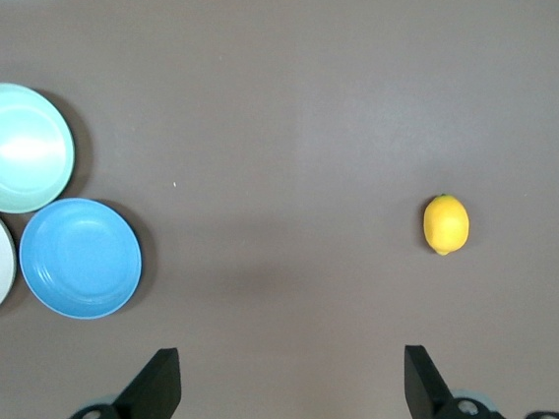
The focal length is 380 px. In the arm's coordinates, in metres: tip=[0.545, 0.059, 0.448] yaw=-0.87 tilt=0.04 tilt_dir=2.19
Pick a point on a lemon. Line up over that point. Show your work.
Lemon: at (447, 222)
Where the gripper would land: (320, 220)
Gap right in the picture ≈ 0.186 m
Gap up in the picture ≈ 0.002 m
Picture right, in the arm's axes = (cos(yaw), sin(yaw)) = (cos(-0.87), sin(-0.87)) = (0.645, -0.764)
Picture up, in the arm's axes = (-sin(yaw), cos(yaw)) = (0.764, 0.645)
Move = gap right * picture right + gap up * picture up = 0.186 * (0.645, -0.764) + 0.002 * (0.764, 0.645) = (0.121, -0.141) m
Goal = tip + move = (0.545, 0.059) + (0.121, -0.141) = (0.666, -0.082) m
Distance to move = sqrt(0.121^2 + (-0.141)^2) = 0.186 m
Lined up to begin with (within 0.02 m)? 0.186 >= 0.02, so no
